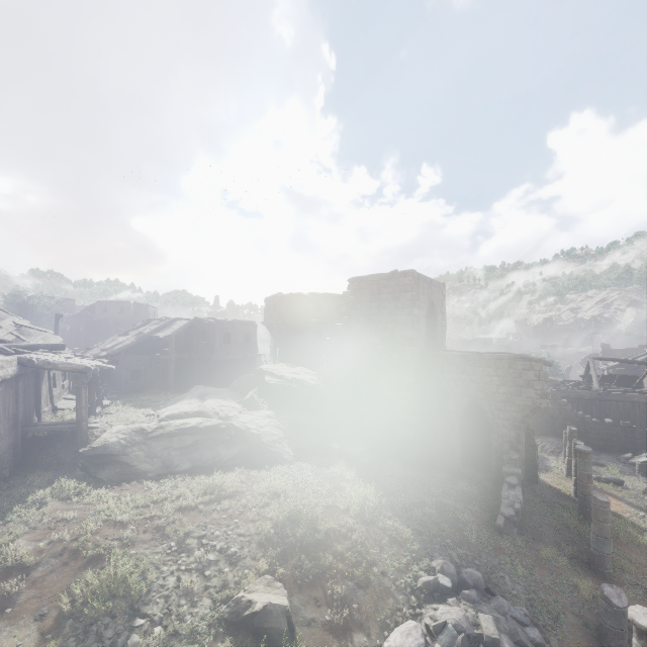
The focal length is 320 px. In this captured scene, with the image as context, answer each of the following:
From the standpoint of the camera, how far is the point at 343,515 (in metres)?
11.3

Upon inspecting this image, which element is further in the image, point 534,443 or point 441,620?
point 534,443

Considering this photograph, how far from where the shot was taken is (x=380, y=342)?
18.8 m

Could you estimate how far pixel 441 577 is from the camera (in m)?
9.09

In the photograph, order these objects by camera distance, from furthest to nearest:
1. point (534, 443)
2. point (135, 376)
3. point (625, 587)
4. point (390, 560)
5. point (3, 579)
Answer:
point (135, 376)
point (534, 443)
point (625, 587)
point (390, 560)
point (3, 579)

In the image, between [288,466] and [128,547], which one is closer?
[128,547]

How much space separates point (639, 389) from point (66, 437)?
4695 centimetres

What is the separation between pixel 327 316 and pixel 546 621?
27.2 m

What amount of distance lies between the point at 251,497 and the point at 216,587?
3624 millimetres

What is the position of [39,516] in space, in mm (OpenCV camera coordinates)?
(-8211, 5576, 9367)

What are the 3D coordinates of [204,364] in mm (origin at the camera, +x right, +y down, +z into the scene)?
(-10040, 3461, 27344)

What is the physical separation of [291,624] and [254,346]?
910 inches

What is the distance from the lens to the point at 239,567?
28.7 feet

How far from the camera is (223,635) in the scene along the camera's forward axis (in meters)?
7.13

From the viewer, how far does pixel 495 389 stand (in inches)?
634

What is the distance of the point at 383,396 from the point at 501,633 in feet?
36.8

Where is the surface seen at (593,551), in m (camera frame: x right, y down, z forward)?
(9.36, 7.89, 11.20)

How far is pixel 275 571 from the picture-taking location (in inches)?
345

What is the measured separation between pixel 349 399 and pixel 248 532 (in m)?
11.8

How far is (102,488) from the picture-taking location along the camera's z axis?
11.5m

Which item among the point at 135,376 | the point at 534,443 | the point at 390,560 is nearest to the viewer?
the point at 390,560

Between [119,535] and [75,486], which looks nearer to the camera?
[119,535]

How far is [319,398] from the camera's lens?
2194 cm
